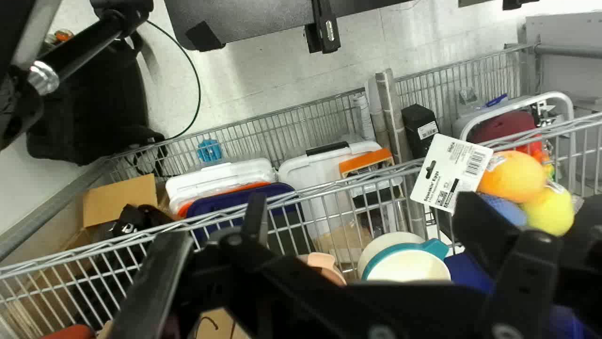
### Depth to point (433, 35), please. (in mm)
1102 millimeters

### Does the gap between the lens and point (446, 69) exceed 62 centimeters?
yep

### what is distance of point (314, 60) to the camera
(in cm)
110.9 centimeters

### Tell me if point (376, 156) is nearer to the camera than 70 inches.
yep

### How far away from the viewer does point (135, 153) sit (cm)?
111.2 centimeters

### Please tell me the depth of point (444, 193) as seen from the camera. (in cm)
48.2 centimeters

